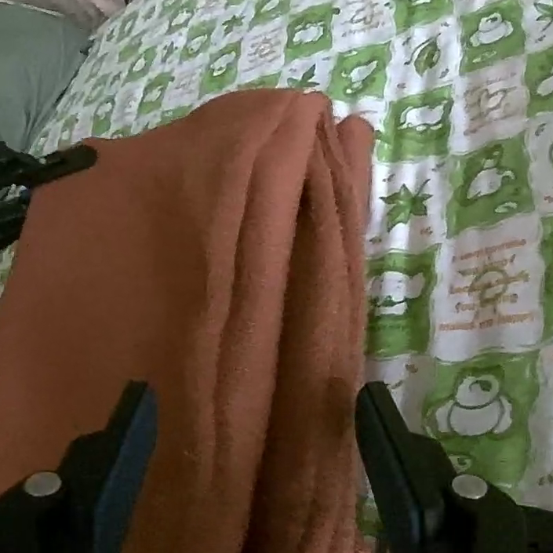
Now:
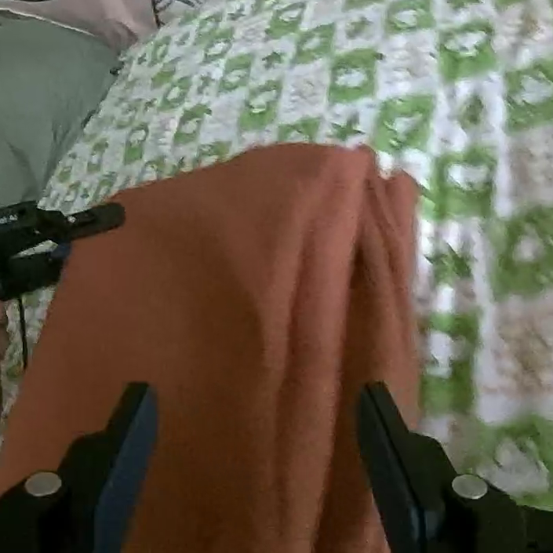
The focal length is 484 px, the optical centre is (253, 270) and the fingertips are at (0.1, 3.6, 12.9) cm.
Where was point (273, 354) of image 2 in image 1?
[217, 290]
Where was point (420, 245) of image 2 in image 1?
[374, 186]
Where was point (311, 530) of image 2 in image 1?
[251, 472]
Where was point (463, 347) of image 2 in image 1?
[420, 285]
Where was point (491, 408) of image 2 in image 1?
[449, 345]
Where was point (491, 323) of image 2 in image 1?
[447, 258]
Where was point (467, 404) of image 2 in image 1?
[424, 342]
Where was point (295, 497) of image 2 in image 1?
[236, 438]
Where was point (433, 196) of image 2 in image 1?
[389, 139]
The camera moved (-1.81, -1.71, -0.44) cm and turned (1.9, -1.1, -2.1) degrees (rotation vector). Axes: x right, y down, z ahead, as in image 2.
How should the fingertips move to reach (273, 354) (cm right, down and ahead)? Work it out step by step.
Match in image 1: (217, 290)
Lens distortion: small
Corrected for the turn = (217, 290) rotated by (-1.9, 1.1, 2.1) degrees = (225, 305)
Parallax in y = 305 − 354 = -49 px
Pixels from centre = 305 − 270 = 35 px
Depth = (focal length × move down − pixels from centre × move ahead) ÷ parallax = (484 × (-1.71) − 35 × (-0.44)) ÷ (-49) = (-827.64 − (-15.4)) ÷ (-49) = -812.24 ÷ (-49) = 16.6 cm
Right of the camera = (x − centre x) × depth ÷ focal length = (273 − 253) × 16.6 ÷ 484 = 0.7 cm
Down from the camera = (y − centre y) × depth ÷ focal length = (354 − 270) × 16.6 ÷ 484 = 2.9 cm
From the fingertips = (right, down, depth) − fingertips = (0.7, 2.9, 16.6) − (0.1, 3.6, 12.9) = (0.6, -0.7, 3.7) cm
Between the fingers? no
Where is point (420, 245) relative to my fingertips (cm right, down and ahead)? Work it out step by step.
Match in image 1: (374, 186)
Lens distortion: small
Corrected for the turn = (374, 186) rotated by (-1.9, 1.1, 2.1) degrees = (386, 207)
Parallax in y = 207 − 245 = -38 px
Pixels from centre = 207 − 270 = -63 px
Depth = (focal length × move down − pixels from centre × move ahead) ÷ parallax = (484 × (-1.71) − (-63) × (-0.44)) ÷ (-38) = (-827.64 − 27.72) ÷ (-38) = -855.36 ÷ (-38) = 22.5 cm
Right of the camera ≈ 8.1 cm
Down from the camera ≈ -1.2 cm
From the fingertips = (right, down, depth) − fingertips = (8.1, -1.2, 22.5) − (0.1, 3.6, 12.9) = (8.0, -4.8, 9.6) cm
Between the fingers? no
